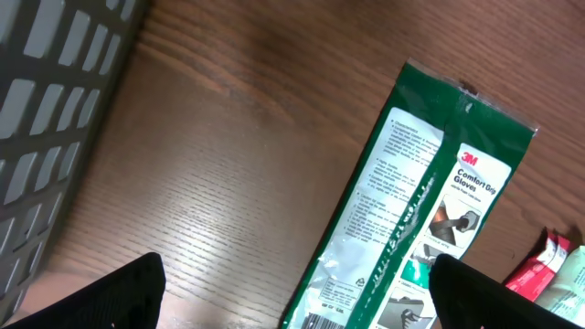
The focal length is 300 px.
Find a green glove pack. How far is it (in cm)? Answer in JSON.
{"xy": [411, 219], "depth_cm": 25.8}
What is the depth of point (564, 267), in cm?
28.2
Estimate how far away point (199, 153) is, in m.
0.244
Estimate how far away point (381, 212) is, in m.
0.257
